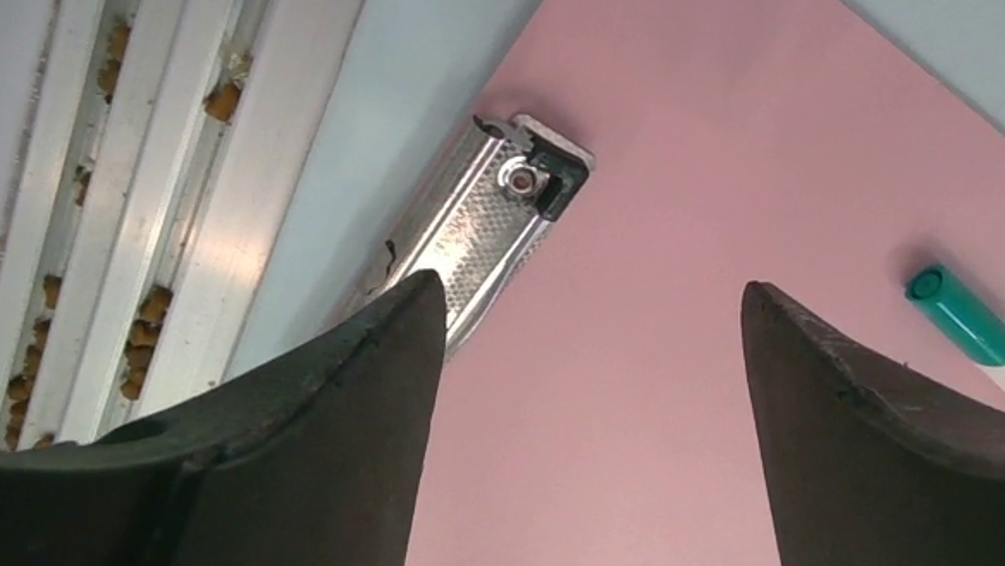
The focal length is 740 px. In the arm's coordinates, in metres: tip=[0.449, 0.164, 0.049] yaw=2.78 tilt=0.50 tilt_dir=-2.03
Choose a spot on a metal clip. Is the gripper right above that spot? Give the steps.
Metal clip: pixel (486, 222)
Spot straight below the gripper: (581, 228)
Gap right in the image ~ -0.023 m
Gap up in the image ~ 0.004 m
Image right, in the arm's axes = (cos(yaw), sin(yaw)) = (cos(2.78), sin(2.78)) = (-0.935, 0.354)
Image up, in the arm's axes = (-sin(yaw), cos(yaw)) = (-0.354, -0.935)
Move = gap right * image right + gap up * image up = -0.023 * (-0.935, 0.354) + 0.004 * (-0.354, -0.935) = (0.020, -0.012) m
Target = tip + move = (0.449, 0.164) + (0.020, -0.012) = (0.469, 0.152) m
Length of the move = sqrt(0.020**2 + (-0.012)**2) = 0.023 m
Lined up (within 0.02 m)? 0.023 >= 0.02, so no
